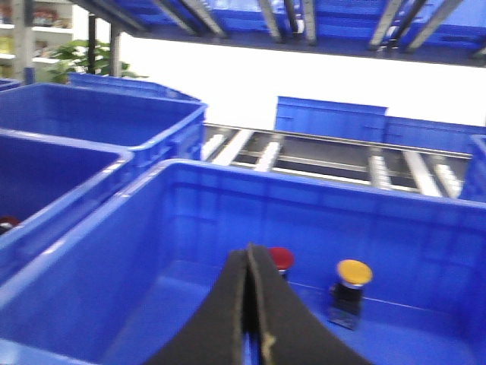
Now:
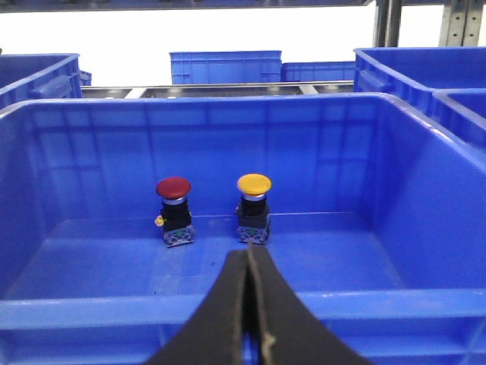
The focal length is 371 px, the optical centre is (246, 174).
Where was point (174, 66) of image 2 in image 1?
[279, 108]
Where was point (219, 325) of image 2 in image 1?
on the gripper
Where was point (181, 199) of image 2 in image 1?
[283, 271]
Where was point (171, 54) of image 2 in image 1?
[279, 97]
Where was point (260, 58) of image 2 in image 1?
[365, 112]
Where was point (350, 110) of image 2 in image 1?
[464, 218]
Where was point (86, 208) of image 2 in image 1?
[197, 253]
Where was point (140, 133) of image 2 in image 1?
[256, 201]
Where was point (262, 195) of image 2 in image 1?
[360, 284]
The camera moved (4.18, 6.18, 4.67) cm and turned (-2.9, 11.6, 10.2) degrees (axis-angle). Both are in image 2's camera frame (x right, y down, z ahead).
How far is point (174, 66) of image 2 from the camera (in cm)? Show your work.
Match in image 1: (279, 108)
Lens distortion: small
Corrected for the turn = (279, 108) rotated by (2.9, -11.6, -10.2) degrees = (190, 90)
Disparity in y = 90 − 66 = 24 px
Pixels from centre = 90 − 174 = -84 px
Depth = (focal length × move down − pixels from centre × move ahead) ÷ disparity = (371 × 6.18 − (-84) × 4.67) ÷ 24 = (2292.78 − (-392.28)) ÷ 24 = 2685.06 ÷ 24 = 111.9 cm
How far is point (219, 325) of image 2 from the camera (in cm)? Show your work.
Match in image 1: it moves with the camera, so can't triangulate
Estimated depth ≈ 7.4 cm
